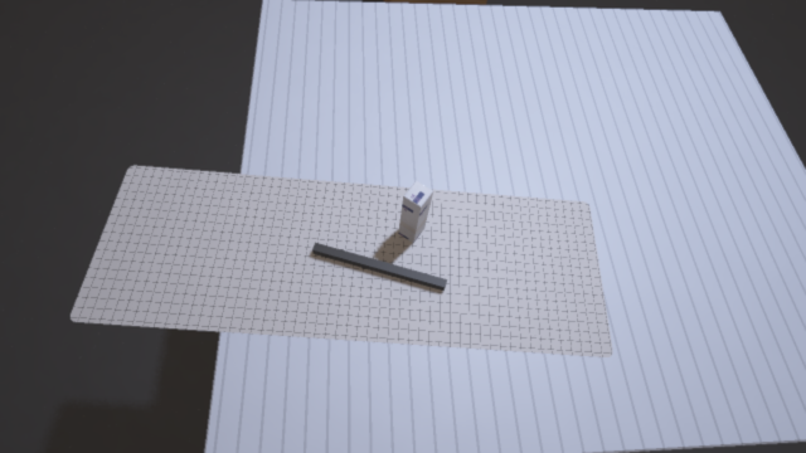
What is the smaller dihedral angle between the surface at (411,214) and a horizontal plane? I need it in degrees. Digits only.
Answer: 90
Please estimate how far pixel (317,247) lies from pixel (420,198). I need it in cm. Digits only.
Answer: 14.1
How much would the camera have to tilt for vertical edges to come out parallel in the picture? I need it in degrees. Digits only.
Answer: 62
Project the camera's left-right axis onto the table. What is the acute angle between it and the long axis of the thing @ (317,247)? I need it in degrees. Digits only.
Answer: 15
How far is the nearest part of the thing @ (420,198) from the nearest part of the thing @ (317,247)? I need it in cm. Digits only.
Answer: 3.9
